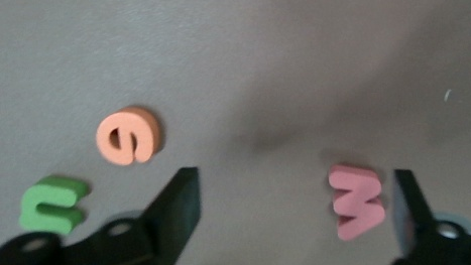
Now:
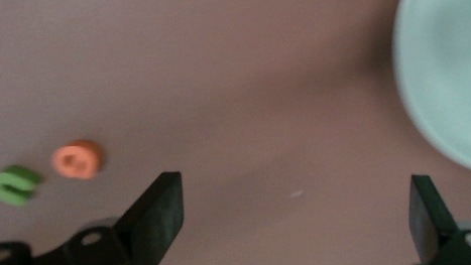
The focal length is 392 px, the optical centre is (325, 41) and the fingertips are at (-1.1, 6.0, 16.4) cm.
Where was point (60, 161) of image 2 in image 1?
[105, 140]
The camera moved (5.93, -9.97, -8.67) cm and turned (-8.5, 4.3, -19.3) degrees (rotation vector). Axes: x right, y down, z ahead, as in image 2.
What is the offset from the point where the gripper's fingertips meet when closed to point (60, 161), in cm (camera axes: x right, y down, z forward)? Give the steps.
Same point in image 1: (105, 140)
Lens distortion: small
Corrected for the turn = (105, 140) rotated by (8.5, -4.3, 19.3) degrees = (56, -1)
Disparity in y = -1 - 161 = -162 px
Pixels from centre = -1 - 41 = -42 px
Depth = (focal length × move down - pixels from centre × move ahead) / disparity = (392 × (-9.97) - (-42) × (-8.67)) / (-162) = (-3908.24 - 364.14) / (-162) = -4272.38 / (-162) = 26.4 cm
Right of the camera ≈ -18.1 cm
Down from the camera ≈ 8.2 cm
From the fingertips = (right, down, depth) - fingertips = (-18.1, 8.2, 26.4) - (-1.1, 6.0, 16.4) = (-17.0, 2.2, 10.0) cm
Would closing now pinch that exact spot? no
